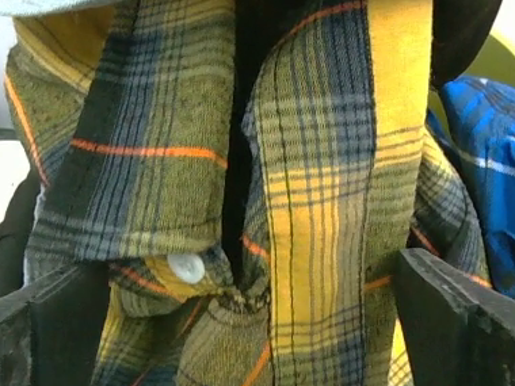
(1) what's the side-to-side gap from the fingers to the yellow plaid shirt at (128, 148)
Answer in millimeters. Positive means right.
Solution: -28
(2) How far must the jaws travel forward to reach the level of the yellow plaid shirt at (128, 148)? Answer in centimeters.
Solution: 0.8
